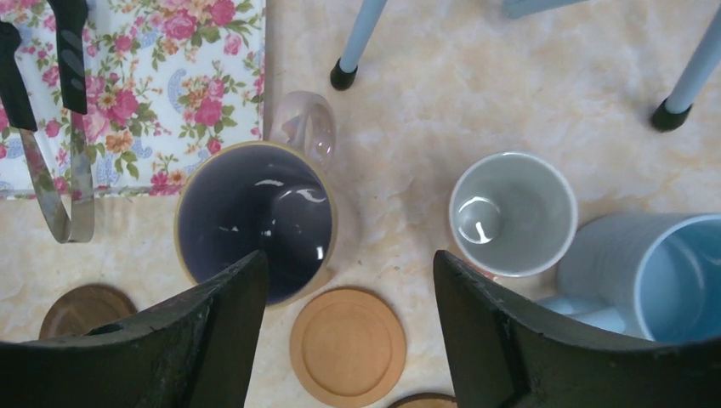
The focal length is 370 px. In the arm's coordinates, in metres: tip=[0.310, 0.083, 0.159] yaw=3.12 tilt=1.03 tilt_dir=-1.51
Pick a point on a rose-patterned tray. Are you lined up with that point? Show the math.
Rose-patterned tray: at (176, 50)
Going straight down, the gripper lands at: (378, 260)
Offset right in the picture ≈ -0.176 m
Offset up in the picture ≈ 0.183 m
Picture right, in the arm's axes = (cos(yaw), sin(yaw)) = (cos(3.12), sin(3.12)) = (-1.000, 0.022)
Picture up, in the arm's axes = (-sin(yaw), cos(yaw)) = (-0.022, -1.000)
Move = offset right * picture right + offset up * picture up = -0.176 * (-1.000, 0.022) + 0.183 * (-0.022, -1.000) = (0.172, -0.187) m
Goal = tip + move = (0.310, 0.083) + (0.172, -0.187) = (0.482, -0.104) m
Distance to move = sqrt(0.172^2 + (-0.187)^2) = 0.254 m
Lined up (within 0.02 m)? 0.254 >= 0.02, so no
